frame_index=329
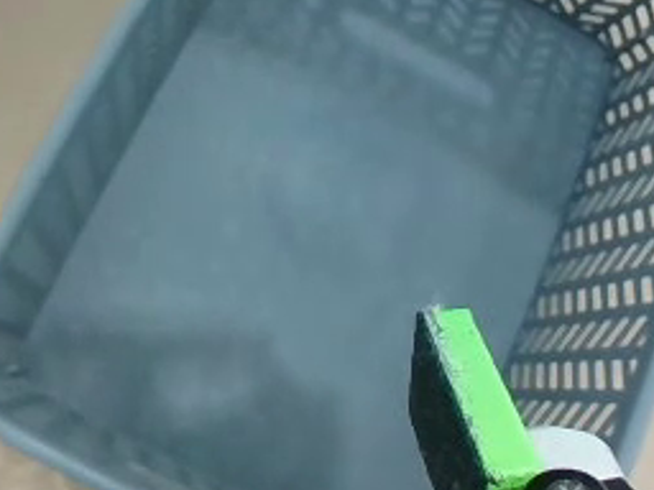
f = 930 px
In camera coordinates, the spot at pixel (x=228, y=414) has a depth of 40 cm.
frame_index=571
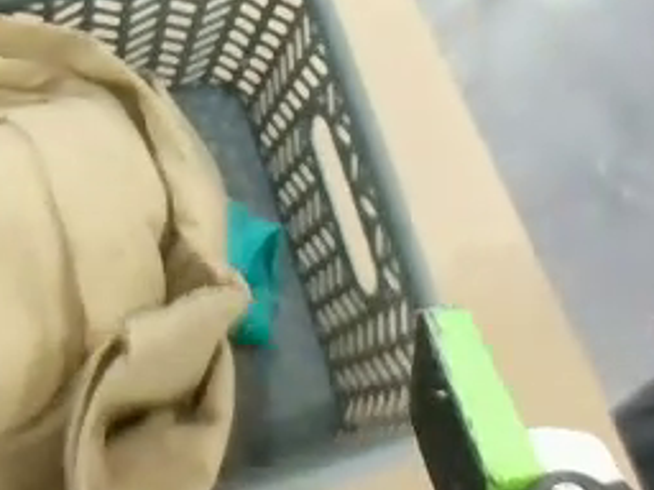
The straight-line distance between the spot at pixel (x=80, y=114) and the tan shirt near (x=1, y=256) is 7 cm.
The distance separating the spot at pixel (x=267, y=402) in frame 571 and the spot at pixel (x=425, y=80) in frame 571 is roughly 21 cm.
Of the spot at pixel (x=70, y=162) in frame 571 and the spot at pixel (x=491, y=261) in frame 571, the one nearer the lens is the spot at pixel (x=70, y=162) in frame 571.
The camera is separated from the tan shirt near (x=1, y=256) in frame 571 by 27 cm.
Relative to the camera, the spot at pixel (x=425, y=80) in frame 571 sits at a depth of 54 cm.
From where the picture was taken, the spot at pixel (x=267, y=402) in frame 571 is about 46 cm away.
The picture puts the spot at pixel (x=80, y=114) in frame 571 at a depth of 32 cm.
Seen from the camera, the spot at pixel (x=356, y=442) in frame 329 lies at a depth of 41 cm.
